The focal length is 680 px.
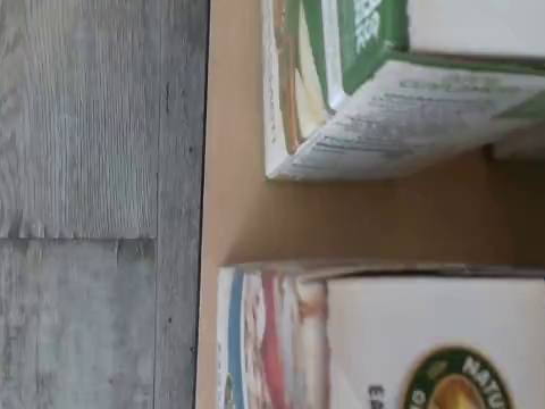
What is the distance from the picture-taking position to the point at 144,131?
0.41 m

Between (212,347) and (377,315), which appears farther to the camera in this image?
(212,347)

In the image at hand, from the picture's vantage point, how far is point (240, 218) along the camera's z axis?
12.81 inches

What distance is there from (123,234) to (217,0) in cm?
14.6

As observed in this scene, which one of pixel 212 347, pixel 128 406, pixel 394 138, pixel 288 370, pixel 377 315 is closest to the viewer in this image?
pixel 377 315

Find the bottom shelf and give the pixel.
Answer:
[232,145]

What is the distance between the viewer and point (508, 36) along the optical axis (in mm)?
131

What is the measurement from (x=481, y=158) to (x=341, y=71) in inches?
7.70

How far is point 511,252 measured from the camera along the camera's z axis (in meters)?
0.33

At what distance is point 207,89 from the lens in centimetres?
33.6

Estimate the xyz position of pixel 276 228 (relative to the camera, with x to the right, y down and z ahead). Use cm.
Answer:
(0.2, 1.2, 32.6)

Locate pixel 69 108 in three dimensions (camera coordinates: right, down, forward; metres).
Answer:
(-0.120, -0.057, 0.403)

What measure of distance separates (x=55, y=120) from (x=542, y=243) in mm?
275

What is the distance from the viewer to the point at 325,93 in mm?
180

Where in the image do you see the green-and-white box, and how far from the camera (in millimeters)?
(400,31), 128 millimeters

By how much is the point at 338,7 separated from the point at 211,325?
19.2cm

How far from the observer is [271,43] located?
278mm

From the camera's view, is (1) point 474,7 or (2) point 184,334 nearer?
(1) point 474,7

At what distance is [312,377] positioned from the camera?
12.2cm
